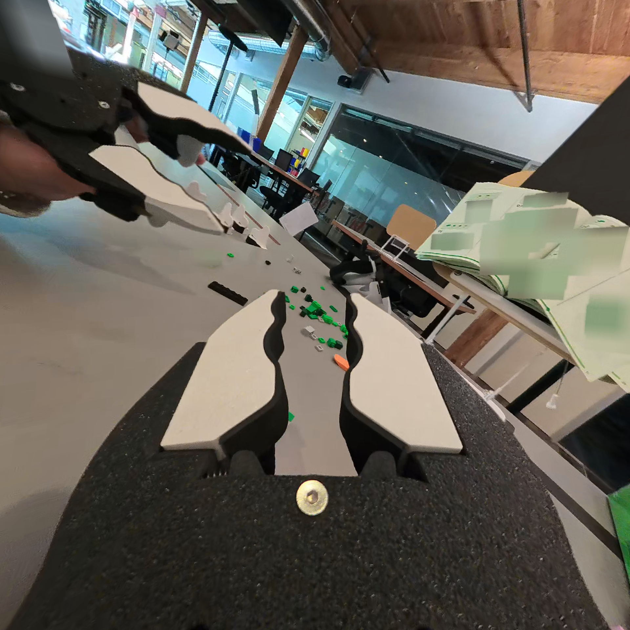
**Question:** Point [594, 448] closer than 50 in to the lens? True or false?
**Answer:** False

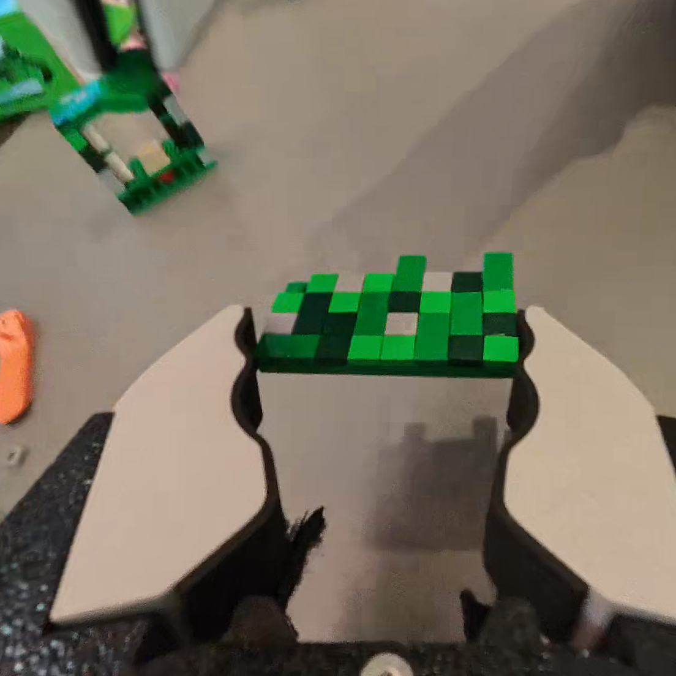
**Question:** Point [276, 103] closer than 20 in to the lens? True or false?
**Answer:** True

